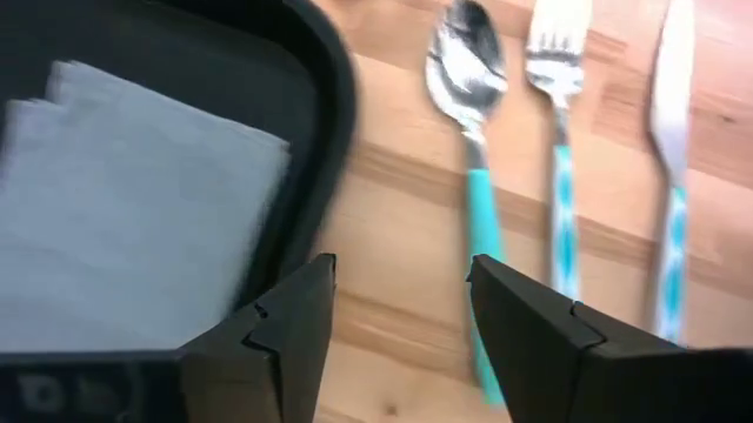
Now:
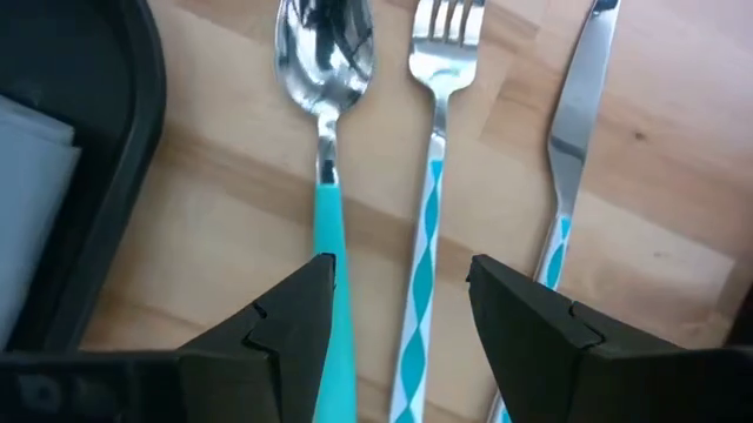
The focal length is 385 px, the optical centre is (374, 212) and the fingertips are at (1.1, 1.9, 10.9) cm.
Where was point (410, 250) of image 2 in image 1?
[548, 228]
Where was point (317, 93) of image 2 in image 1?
[461, 99]
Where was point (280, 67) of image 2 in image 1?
[430, 83]
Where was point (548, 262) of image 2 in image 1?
[673, 226]
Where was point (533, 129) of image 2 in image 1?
[636, 121]
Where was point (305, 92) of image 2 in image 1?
[451, 100]
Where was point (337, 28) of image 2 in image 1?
[474, 45]
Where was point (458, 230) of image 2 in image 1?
[588, 208]
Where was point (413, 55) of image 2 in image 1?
[530, 69]
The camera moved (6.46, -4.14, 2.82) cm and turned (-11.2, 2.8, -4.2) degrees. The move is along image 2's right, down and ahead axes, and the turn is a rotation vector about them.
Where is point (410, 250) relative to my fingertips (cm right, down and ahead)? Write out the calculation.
Same point in image 1: (548, 228)
Lens distortion: small
Without the rotation = (548, 228) rotated by (11.2, -2.8, 4.2) degrees = (528, 165)
Parallax in x = 528 − 410 = 118 px
Pixels from centre = 528 − 374 = 154 px
Depth = (focal length × move right − pixels from centre × move ahead) / parallax = (385 × 6.46 − 154 × 2.82) / 118 = (2487.1 − 434.28) / 118 = 2052.82 / 118 = 17.4 cm
Right of the camera = (x − centre x) × depth / focal length = (410 − 374) × 17.4 / 385 = 1.6 cm
Down from the camera = (y − centre y) × depth / focal length = (250 − 212) × 17.4 / 385 = 1.7 cm
From the fingertips = (right, down, depth) − fingertips = (1.6, 1.7, 17.4) − (1.1, 1.9, 10.9) = (0.5, -0.2, 6.5) cm
Would closing now pinch that exact spot? no
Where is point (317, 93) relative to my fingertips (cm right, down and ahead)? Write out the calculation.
Same point in image 1: (461, 99)
Lens distortion: small
Without the rotation = (461, 99) rotated by (11.2, -2.8, 4.2) degrees = (459, 20)
Parallax in x = 459 − 317 = 142 px
Pixels from centre = 459 − 374 = 85 px
Depth = (focal length × move right − pixels from centre × move ahead) / parallax = (385 × 6.46 − 85 × 2.82) / 142 = (2487.1 − 239.7) / 142 = 2247.4 / 142 = 15.8 cm
Right of the camera = (x − centre x) × depth / focal length = (317 − 374) × 15.8 / 385 = -2.3 cm
Down from the camera = (y − centre y) × depth / focal length = (93 − 212) × 15.8 / 385 = -4.9 cm
From the fingertips = (right, down, depth) − fingertips = (-2.3, -4.9, 15.8) − (1.1, 1.9, 10.9) = (-3.4, -6.8, 4.9) cm
Would closing now pinch that exact spot? no
